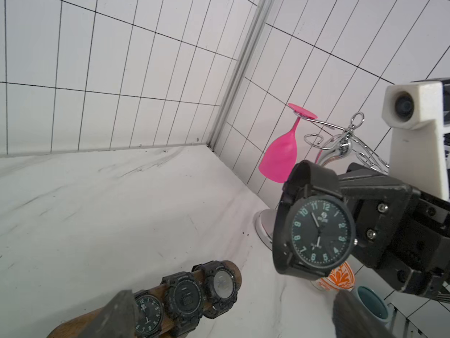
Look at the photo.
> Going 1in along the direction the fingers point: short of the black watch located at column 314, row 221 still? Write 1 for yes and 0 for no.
1
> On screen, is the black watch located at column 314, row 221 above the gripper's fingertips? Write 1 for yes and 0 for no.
1
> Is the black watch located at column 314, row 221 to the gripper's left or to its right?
right
